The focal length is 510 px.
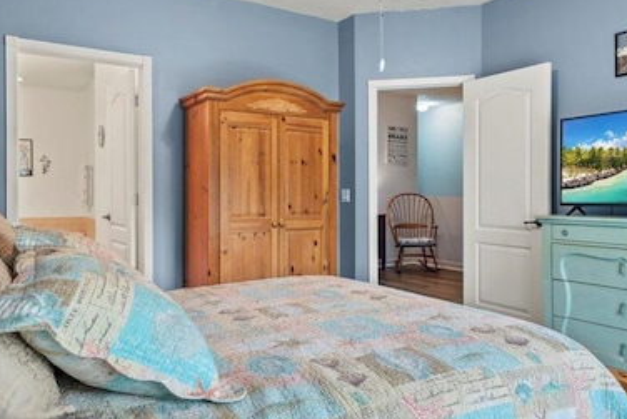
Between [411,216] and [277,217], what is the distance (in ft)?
14.7

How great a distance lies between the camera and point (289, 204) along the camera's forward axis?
371 centimetres

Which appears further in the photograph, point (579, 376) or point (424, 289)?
point (424, 289)

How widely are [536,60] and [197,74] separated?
2.55 metres

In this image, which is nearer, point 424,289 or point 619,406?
point 619,406

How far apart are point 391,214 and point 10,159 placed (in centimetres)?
542

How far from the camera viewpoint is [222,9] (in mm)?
3965

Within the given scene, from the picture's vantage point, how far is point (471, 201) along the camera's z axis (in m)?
4.06

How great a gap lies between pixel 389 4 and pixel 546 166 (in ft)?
5.89

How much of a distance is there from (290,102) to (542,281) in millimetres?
2122

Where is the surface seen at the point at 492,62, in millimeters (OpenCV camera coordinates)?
(1464, -1197, 4097)

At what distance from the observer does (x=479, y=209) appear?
13.2 feet

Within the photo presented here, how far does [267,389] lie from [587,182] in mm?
2844

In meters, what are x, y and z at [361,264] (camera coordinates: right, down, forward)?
(0.41, 0.47, 4.37)

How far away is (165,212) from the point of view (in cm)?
374

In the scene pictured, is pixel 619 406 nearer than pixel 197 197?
Yes

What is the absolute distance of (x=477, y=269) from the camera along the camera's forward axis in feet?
13.2

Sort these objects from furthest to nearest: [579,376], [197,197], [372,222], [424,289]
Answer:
[424,289] > [372,222] > [197,197] > [579,376]

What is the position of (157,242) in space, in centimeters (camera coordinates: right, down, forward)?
(-113, 24, 370)

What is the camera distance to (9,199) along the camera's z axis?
3153 millimetres

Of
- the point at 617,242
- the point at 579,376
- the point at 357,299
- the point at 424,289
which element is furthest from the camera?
the point at 424,289

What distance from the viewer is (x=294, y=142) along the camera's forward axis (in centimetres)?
373

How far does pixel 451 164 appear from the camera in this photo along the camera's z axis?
25.2 ft
